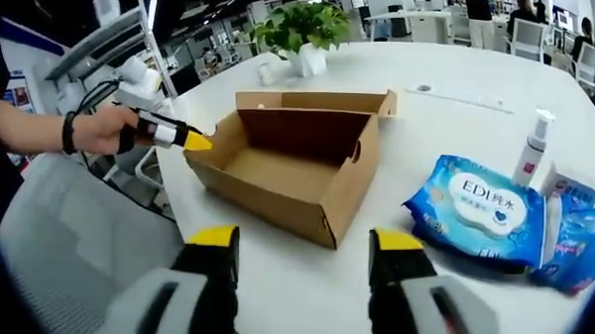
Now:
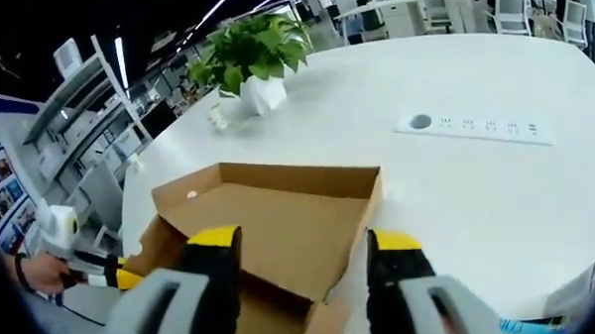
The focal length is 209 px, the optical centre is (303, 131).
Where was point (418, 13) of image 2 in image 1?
[445, 29]
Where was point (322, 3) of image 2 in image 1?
[355, 2]
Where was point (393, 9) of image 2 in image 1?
[421, 21]
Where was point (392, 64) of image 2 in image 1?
[410, 58]
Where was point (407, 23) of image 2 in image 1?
[432, 36]
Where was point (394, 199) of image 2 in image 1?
[403, 119]
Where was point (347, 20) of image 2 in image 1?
[376, 23]
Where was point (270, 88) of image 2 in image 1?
[315, 57]
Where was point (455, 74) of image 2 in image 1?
[455, 70]
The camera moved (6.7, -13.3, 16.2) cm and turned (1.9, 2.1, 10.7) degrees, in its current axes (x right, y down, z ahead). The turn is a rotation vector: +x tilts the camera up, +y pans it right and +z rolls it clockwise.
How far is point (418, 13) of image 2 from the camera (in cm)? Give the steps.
Same point in image 1: (445, 29)
Lens distortion: too large to triangulate
Depth by eye ≈ 237.0 cm
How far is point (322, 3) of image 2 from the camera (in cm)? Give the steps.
Same point in image 1: (355, 2)
Lens distortion: too large to triangulate
Depth by eye ≈ 515.9 cm
